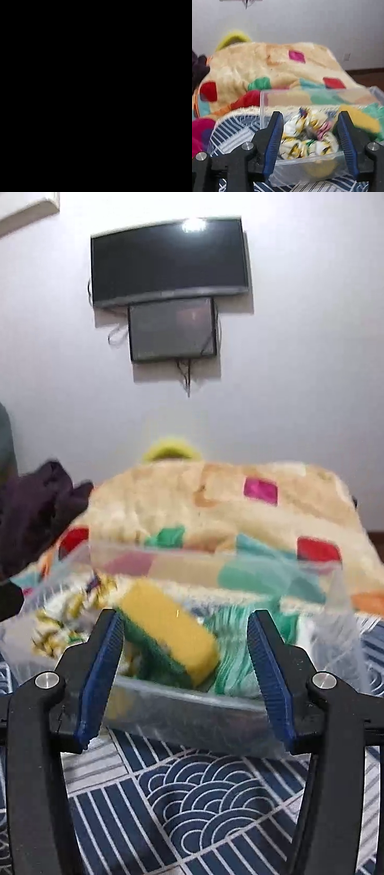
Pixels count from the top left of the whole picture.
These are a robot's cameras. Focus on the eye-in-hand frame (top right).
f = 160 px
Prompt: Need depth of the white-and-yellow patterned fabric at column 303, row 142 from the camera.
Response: About 20.8 cm

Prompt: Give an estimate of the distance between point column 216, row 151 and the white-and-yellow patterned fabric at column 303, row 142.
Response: About 16.3 cm

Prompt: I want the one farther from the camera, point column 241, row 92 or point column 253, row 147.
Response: Point column 241, row 92

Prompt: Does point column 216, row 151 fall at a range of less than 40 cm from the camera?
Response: Yes

